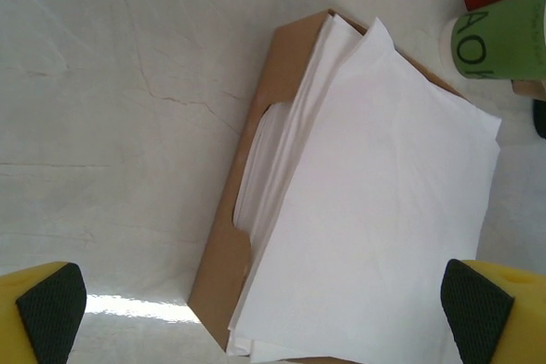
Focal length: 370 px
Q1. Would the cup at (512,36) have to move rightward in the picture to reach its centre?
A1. no

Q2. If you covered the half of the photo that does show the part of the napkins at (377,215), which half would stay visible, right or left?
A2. left

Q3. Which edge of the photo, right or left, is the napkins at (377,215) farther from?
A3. left

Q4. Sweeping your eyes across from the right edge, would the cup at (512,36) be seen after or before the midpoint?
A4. before

